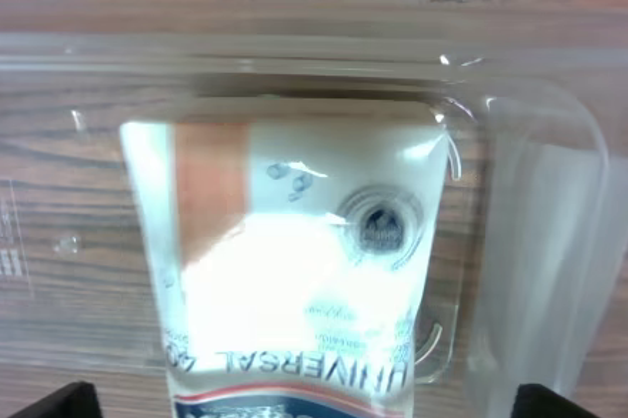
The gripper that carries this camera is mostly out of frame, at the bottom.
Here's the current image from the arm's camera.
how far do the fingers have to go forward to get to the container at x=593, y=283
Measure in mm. 73 mm
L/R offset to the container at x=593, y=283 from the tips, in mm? right by 106 mm
